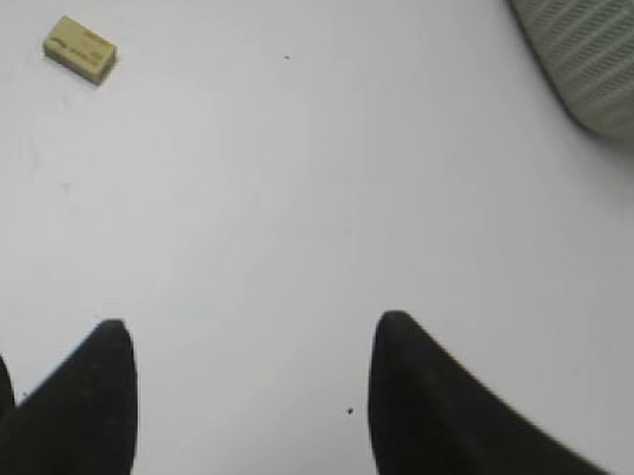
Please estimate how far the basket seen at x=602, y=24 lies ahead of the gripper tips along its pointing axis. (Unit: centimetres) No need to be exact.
Roughly 28 cm ahead of the tips.

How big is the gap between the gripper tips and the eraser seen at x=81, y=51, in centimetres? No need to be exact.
My estimate: 29 cm.

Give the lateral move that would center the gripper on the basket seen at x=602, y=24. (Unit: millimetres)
Around 188 mm right.

